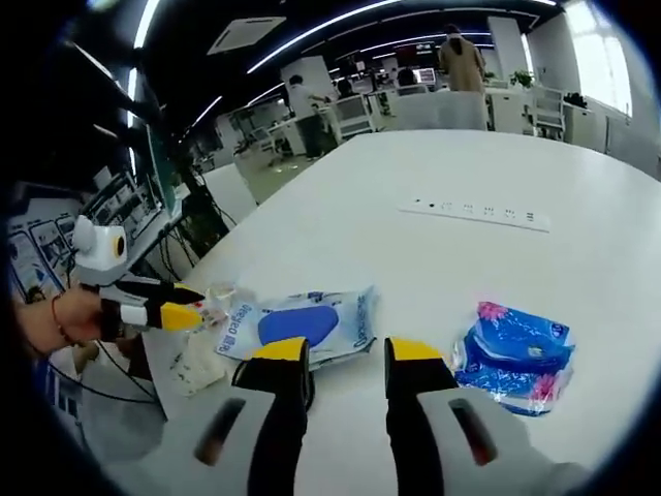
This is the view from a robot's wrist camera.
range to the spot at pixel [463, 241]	0.299 meters
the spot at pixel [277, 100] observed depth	4.305 meters
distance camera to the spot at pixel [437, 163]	0.522 meters
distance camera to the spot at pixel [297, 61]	3.522 meters
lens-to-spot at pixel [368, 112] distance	2.410 meters
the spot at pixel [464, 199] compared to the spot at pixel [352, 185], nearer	The spot at pixel [464, 199]
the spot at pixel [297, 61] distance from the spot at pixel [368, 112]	2.899 meters
